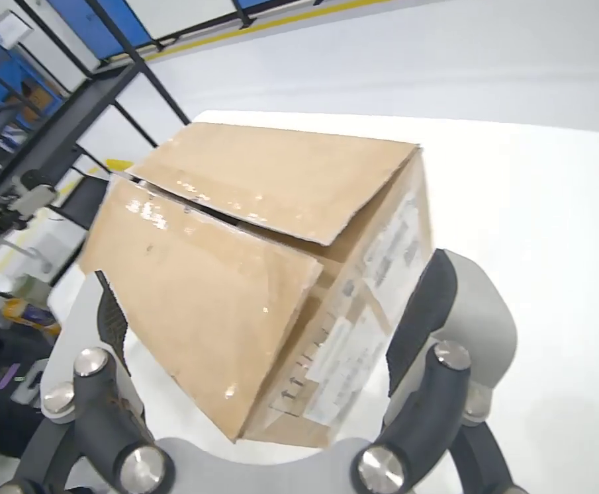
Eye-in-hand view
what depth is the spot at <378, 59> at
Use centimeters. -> Around 163.5 cm
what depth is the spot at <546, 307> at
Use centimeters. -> Around 29.5 cm
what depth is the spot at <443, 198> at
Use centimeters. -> Around 39.3 cm
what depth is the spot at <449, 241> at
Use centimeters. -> Around 36.3 cm
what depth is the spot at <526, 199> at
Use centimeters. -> Around 35.0 cm
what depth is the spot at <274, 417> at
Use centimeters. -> Around 21.0 cm
